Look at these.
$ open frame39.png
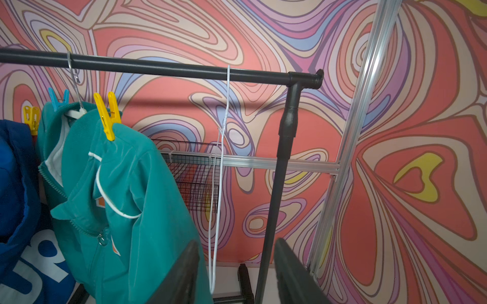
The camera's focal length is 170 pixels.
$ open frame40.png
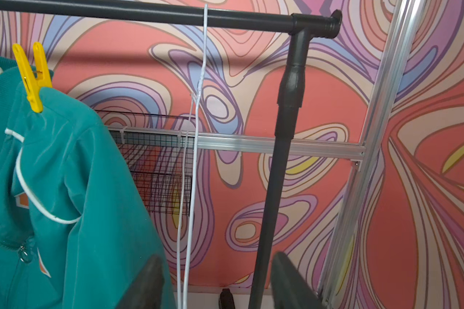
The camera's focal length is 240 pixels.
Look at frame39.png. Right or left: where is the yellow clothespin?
left

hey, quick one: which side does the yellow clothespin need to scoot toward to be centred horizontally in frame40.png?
right

